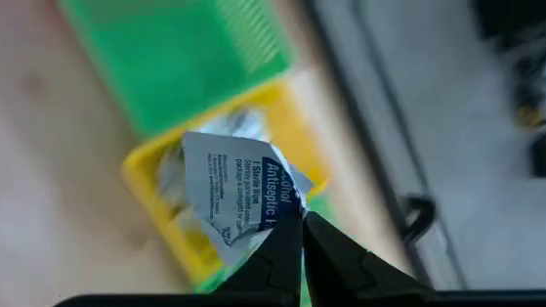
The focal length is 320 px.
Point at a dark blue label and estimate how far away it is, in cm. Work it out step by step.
Pixel: (280, 199)
Endpoints: (262, 193), (297, 195)
Span in pixels = sqrt((297 - 262)**2 + (195 - 193)**2) = 35 px
Real span ~ 1.2 cm
Depth = focal length * real span / span in pixels = 320 * 1.2 / 35 = 11.0 cm
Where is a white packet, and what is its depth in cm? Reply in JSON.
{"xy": [243, 192], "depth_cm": 11.2}
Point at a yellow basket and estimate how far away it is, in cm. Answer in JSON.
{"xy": [272, 98], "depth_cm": 31.4}
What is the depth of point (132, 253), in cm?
27.9
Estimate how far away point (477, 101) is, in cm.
239.0
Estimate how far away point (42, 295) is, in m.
0.245
